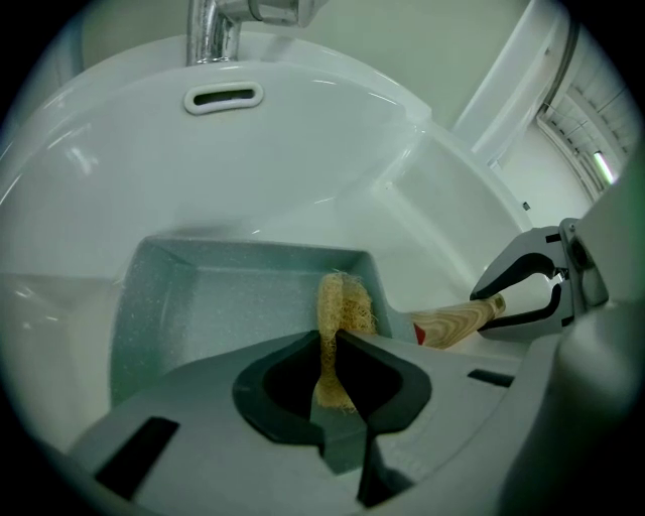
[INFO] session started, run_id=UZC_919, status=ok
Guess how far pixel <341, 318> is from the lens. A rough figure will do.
Approximately 109 millimeters.
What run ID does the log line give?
The run ID is UZC_919.
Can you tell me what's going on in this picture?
Above a white sink, one gripper holds a yellowish fibrous scrubber over a grey rectangular pan while another gripper holds a wooden handle.
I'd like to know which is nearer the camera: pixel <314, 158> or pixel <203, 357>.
Pixel <203, 357>.
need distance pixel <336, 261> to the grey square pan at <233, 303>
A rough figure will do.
Approximately 95 millimeters.
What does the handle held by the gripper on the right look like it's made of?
It looks like it's made of wood, with a visible grain.
